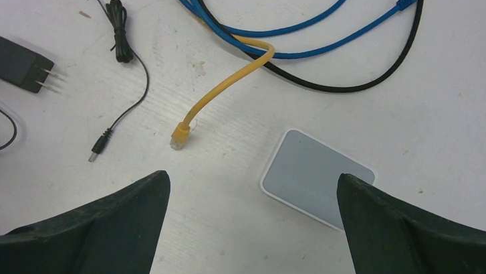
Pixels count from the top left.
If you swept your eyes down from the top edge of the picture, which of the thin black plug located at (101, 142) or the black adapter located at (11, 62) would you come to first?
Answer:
The black adapter
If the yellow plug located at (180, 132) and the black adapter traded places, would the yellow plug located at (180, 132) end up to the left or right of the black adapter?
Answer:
Left
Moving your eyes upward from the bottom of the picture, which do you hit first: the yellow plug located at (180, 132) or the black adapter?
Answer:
The yellow plug
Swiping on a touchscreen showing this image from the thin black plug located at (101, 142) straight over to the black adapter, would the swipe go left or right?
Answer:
Left
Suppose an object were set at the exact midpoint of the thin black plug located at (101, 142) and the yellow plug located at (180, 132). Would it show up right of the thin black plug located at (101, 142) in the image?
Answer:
Yes
